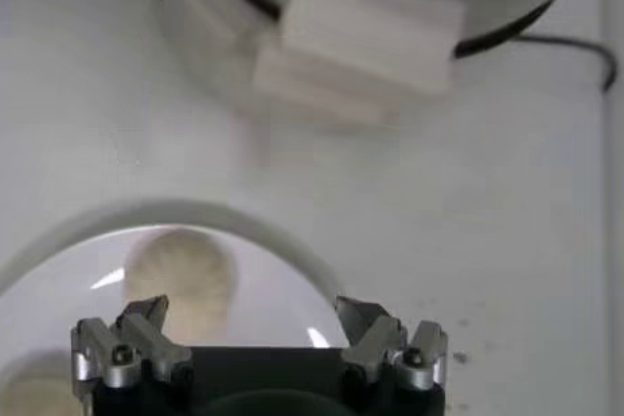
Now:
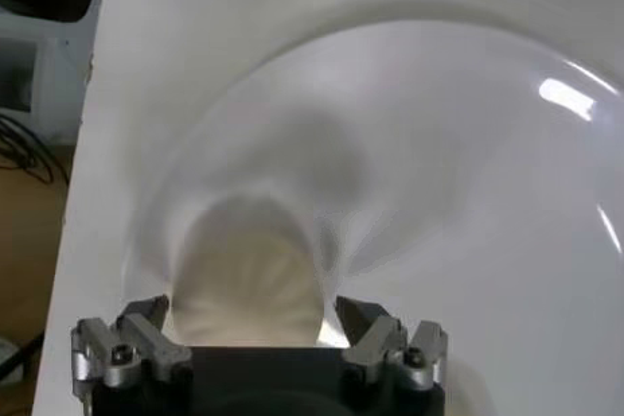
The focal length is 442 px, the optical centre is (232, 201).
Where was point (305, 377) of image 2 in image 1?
on the gripper
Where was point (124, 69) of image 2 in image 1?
out of view
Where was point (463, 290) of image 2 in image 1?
hidden
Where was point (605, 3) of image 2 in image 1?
[299, 207]
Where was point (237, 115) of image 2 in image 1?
[31, 290]
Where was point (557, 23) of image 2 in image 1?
[271, 219]
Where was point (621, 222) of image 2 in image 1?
hidden
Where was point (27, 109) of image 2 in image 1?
out of view
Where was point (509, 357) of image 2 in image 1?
out of view
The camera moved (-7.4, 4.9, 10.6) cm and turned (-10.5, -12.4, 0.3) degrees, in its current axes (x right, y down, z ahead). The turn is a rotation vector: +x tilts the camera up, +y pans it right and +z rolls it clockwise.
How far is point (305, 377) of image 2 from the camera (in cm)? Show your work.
Match in image 1: it moves with the camera, so can't triangulate
Depth ≈ 14.7 cm
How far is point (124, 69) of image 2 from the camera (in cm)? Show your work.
Match in image 1: out of view, so can't triangulate
Depth ≈ 26.2 cm
